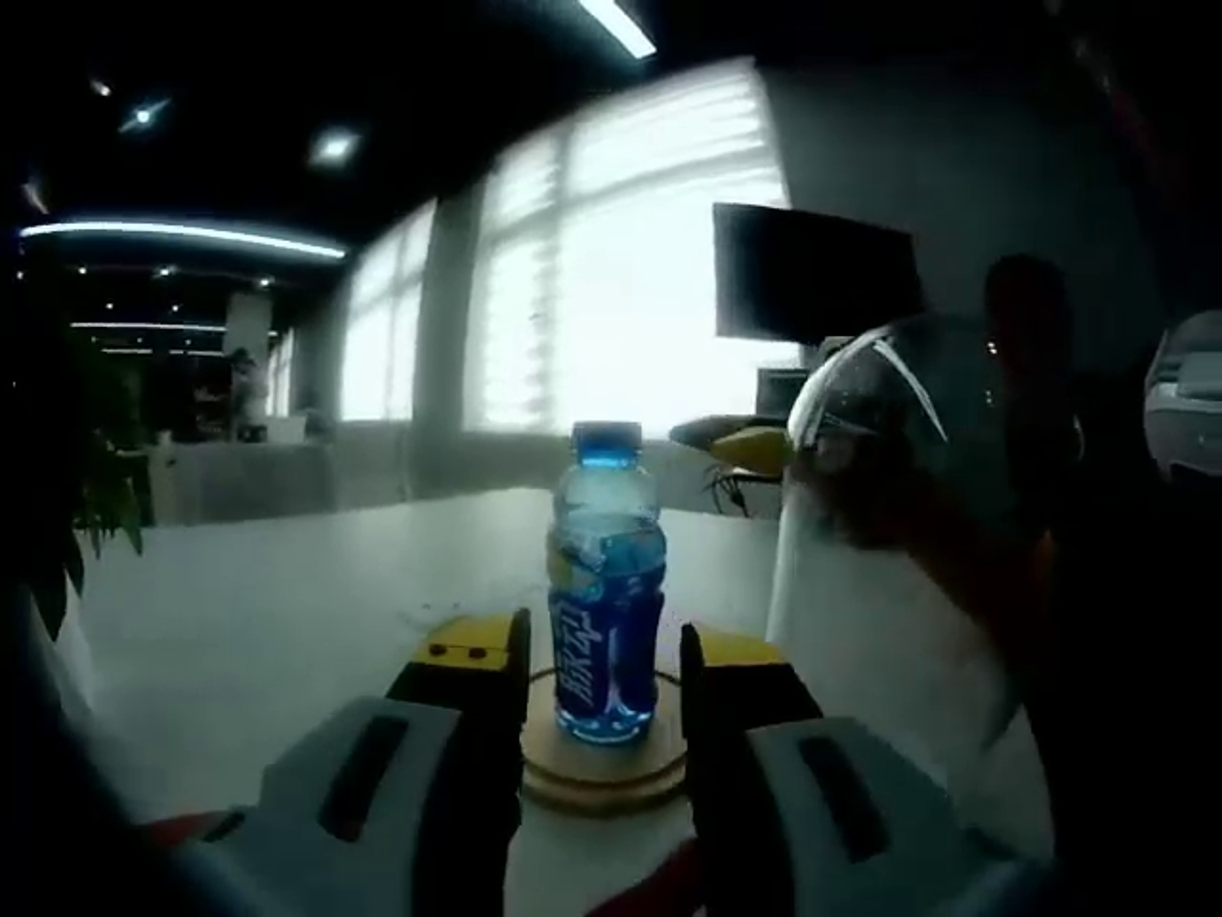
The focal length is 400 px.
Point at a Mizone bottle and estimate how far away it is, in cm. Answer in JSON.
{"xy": [610, 583], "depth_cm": 20.5}
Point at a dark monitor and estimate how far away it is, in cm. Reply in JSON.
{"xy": [812, 277], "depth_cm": 91.9}
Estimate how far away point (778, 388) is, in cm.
106.7
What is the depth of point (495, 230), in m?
2.107
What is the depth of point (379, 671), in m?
0.275
